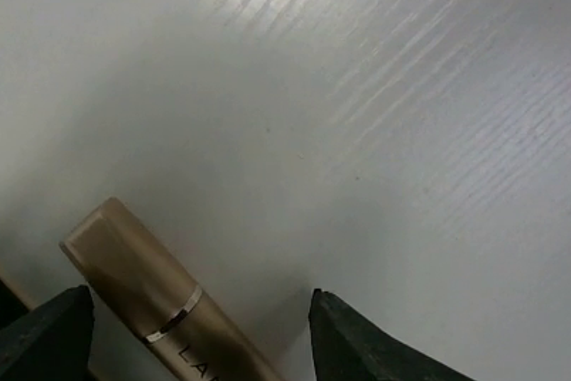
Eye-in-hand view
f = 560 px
If a marble started at the rose-gold lipstick tube and rolled straight toward the left edge of the photo, would it cross the photo's centre line?
=> No
A hand reaching in from which edge of the photo is more likely to knock the rose-gold lipstick tube, left or right?
=> Left
